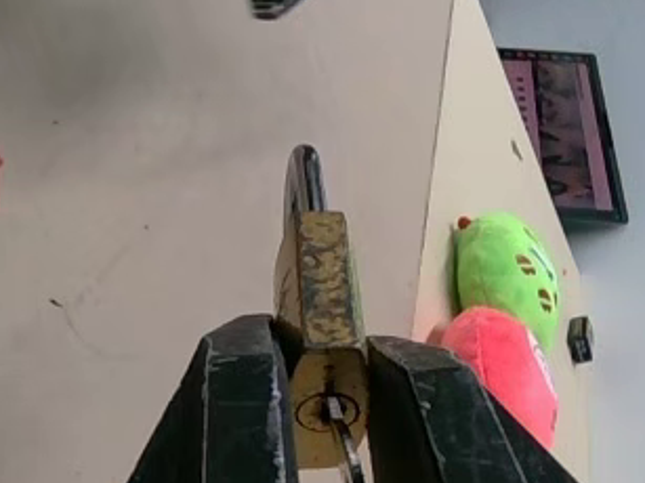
| the brass padlock at pixel (326, 295) depth (from camera) | 105 mm. |
| point (389, 200) depth estimate | 409 mm. |
| point (553, 139) z-depth | 930 mm. |
| dist point (389, 200) to the brass padlock at pixel (326, 295) | 306 mm. |
